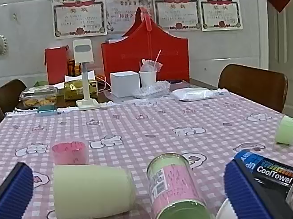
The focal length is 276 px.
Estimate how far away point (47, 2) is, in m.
1.351
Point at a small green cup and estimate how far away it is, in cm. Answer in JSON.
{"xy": [288, 130], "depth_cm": 50.5}
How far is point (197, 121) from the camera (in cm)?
73.9
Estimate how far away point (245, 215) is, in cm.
8.7
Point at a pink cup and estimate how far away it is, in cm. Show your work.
Pixel: (71, 152)
Edge pixels: (51, 153), (86, 153)
Apparent size = 86 - 51 = 35 px
Real size: about 5.8 cm
Distance = focal length * real size / apparent size = 276 * 5.8 / 35 = 45.7 cm
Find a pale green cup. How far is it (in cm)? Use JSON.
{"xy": [92, 192], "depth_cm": 33.1}
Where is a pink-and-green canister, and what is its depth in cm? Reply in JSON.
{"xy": [176, 200], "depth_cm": 28.4}
